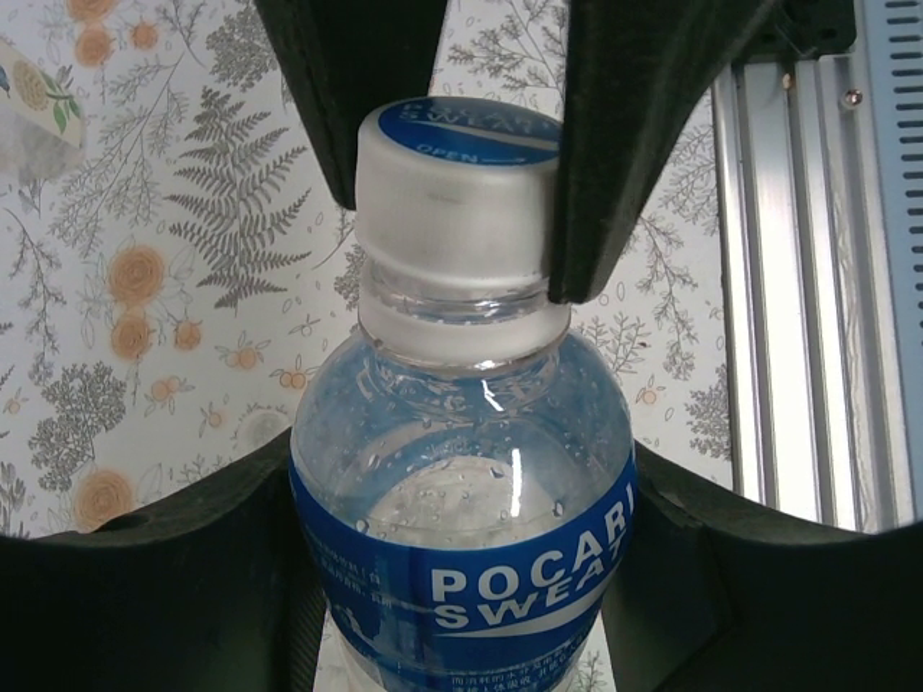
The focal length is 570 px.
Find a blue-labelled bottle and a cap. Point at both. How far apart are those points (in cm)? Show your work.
Blue-labelled bottle: at (462, 535), depth ≈ 7.6 cm
Cap: at (455, 202), depth ≈ 6.4 cm
Offset in the image plane ≈ 4.2 cm
Depth offset = 7.6 - 6.4 = 1.2 cm
Distance = √(offset in the image plane² + depth offset²) = √(4.2² + 1.2²) = 4.4 cm
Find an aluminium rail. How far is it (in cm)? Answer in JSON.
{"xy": [808, 289], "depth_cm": 32.6}
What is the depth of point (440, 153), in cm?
6.4
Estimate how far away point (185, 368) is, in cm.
35.9
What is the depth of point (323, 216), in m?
0.363
